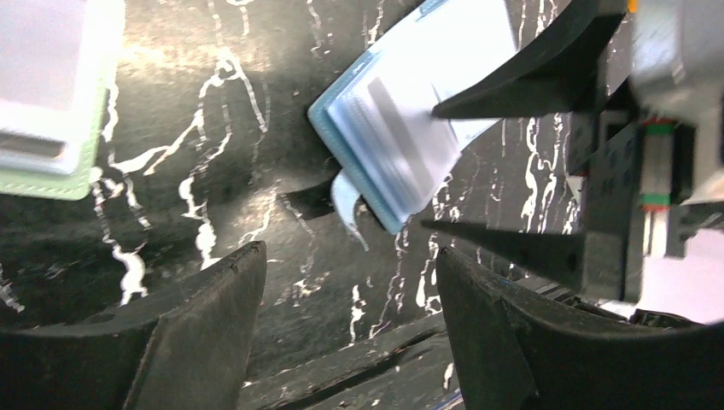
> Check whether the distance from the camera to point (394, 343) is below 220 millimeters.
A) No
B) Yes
A)
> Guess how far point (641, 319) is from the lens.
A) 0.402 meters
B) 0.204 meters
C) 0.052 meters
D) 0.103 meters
A)
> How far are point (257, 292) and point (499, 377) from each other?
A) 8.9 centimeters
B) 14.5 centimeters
A)
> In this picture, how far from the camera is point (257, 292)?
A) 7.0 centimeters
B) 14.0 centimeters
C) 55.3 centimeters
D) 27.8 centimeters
B)
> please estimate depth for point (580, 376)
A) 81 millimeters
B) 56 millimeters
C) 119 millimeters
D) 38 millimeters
B)
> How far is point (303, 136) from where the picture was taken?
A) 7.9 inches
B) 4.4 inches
A)
